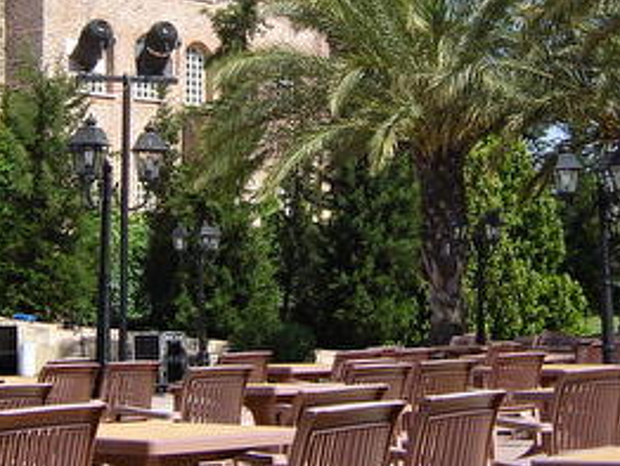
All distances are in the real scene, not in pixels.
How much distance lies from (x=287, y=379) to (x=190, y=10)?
3200cm

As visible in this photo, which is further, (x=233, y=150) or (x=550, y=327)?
(x=550, y=327)

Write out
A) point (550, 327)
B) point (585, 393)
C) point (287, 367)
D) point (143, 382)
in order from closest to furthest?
point (585, 393) < point (143, 382) < point (287, 367) < point (550, 327)

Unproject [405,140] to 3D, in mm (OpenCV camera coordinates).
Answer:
(1458, -1403, 23880)

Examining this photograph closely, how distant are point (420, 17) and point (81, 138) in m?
8.94

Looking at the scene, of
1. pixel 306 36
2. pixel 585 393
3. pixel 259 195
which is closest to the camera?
pixel 585 393

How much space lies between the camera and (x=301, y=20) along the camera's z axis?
24.9 metres

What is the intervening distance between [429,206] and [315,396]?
17045mm

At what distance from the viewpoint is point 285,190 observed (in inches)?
1414

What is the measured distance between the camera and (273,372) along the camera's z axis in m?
11.6

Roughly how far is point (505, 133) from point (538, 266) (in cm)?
1378

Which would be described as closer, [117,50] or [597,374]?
[597,374]

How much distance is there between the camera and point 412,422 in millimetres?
5766

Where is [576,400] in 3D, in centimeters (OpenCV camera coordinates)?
(129, 81, 764)

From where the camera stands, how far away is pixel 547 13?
66.8 ft

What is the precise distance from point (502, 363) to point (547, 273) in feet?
87.3

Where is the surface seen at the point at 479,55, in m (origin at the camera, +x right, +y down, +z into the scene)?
(2.48, -2.59, 22.87)

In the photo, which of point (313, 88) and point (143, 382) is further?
point (313, 88)

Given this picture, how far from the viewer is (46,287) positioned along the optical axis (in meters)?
33.9

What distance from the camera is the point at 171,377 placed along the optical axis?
80.2 feet

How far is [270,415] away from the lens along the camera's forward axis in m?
9.27

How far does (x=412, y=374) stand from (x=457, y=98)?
13.6 meters

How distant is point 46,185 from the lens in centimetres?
3465
